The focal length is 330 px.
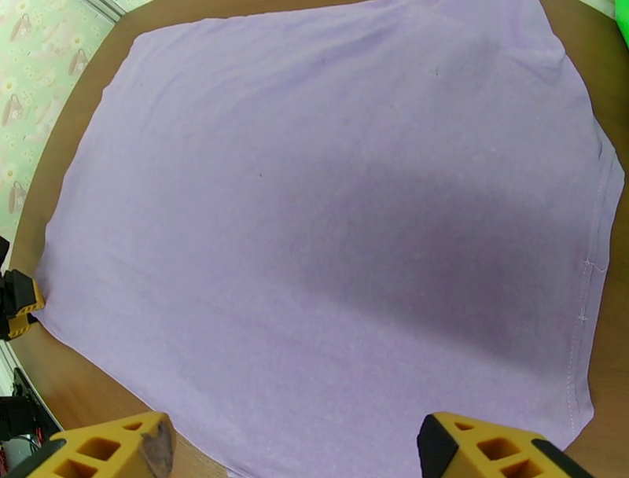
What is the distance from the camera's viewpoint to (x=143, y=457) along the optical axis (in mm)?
64

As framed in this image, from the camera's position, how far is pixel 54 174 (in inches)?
14.99

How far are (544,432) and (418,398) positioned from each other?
9.6cm

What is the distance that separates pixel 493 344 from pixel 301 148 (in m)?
0.19

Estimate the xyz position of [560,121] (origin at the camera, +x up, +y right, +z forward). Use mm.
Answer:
(104, 188, 170)

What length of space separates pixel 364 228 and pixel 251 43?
231mm

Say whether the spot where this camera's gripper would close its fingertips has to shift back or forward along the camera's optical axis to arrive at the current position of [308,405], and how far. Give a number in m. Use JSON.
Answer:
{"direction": "forward", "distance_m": 0.109}

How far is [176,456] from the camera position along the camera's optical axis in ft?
0.75

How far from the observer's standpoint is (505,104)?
0.613ft

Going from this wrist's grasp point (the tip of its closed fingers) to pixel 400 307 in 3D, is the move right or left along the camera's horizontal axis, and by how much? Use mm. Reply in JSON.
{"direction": "right", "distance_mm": 53}

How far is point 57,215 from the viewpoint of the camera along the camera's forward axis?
0.35 m

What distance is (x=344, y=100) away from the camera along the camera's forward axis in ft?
0.75

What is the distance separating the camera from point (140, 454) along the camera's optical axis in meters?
0.06

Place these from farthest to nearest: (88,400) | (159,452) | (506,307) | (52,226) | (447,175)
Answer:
(52,226) > (88,400) > (447,175) > (506,307) > (159,452)

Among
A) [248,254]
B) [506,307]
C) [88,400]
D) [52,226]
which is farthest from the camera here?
[52,226]

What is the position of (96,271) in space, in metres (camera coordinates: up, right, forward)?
(-0.012, -0.221, 0.293)

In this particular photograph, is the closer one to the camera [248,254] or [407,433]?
[407,433]

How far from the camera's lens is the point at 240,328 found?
0.737 feet

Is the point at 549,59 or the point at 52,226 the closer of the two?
the point at 549,59

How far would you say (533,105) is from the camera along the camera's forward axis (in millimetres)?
179

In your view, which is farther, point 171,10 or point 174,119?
point 171,10

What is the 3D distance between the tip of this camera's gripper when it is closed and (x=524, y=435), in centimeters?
6.3

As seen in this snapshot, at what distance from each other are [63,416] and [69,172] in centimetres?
33.1

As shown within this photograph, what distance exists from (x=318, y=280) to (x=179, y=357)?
0.13 metres

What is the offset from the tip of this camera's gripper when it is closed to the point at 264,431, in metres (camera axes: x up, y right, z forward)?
(-0.069, -0.032, 0.115)

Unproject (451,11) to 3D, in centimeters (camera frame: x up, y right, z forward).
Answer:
(23.1, 13.3, 21.2)

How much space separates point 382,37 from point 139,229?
27.8cm
